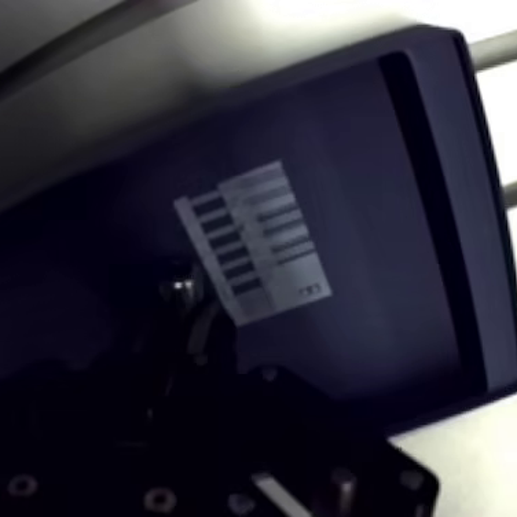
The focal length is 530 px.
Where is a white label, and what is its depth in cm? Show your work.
Position in the image: (244, 223)
Opposite edges: (205, 266), (306, 227)
Size in pixels = √((306 − 205)² + (266 − 227)²) = 108 px
Actual size ≈ 3.5 cm
Depth = focal length × actual size / size in pixels = 530 × 3.5 / 108 = 17.2 cm
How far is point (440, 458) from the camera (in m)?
0.217
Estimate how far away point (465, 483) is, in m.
0.226
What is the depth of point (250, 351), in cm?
18.8
